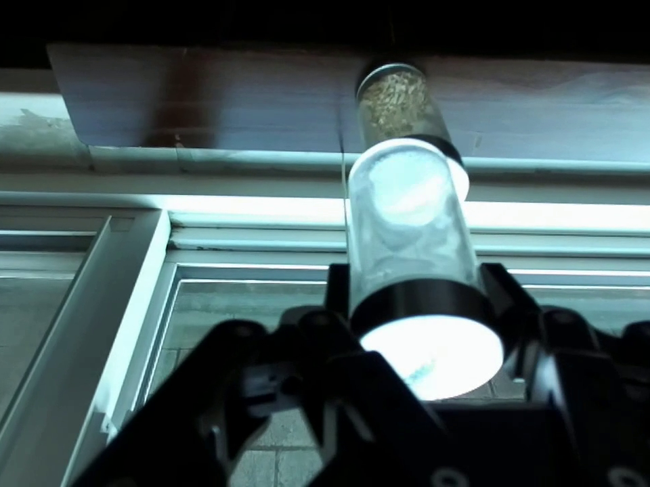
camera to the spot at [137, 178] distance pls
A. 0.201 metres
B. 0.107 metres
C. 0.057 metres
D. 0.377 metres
D
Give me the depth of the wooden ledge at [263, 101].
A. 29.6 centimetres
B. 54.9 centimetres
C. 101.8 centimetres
A
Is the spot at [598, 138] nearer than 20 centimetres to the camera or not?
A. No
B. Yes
A
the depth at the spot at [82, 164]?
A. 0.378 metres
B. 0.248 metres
A
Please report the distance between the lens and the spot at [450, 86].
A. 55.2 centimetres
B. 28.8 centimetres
B
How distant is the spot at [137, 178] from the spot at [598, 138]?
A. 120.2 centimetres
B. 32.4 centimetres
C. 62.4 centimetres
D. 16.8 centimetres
B
